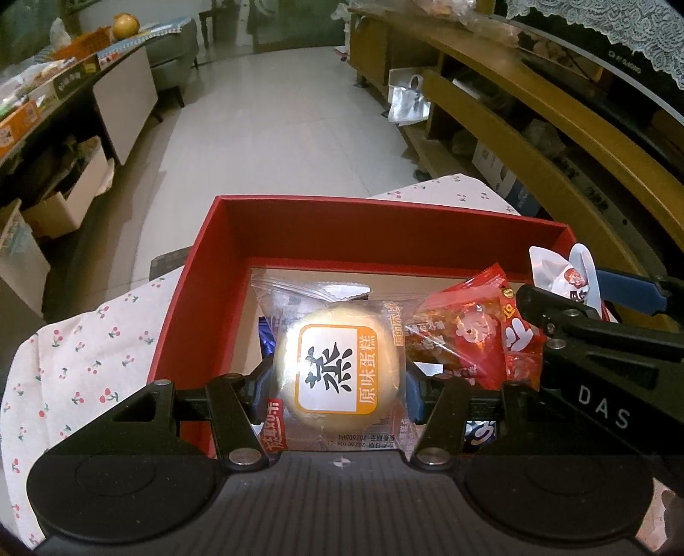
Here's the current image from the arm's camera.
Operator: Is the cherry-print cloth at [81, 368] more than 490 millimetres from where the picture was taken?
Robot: nope
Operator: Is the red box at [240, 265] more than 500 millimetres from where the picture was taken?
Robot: nope
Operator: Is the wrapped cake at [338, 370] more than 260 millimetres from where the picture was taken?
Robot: nope
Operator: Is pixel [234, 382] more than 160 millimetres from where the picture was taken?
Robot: nope
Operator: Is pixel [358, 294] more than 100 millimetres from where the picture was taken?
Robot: yep
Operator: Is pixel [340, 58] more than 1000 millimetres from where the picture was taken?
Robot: yep
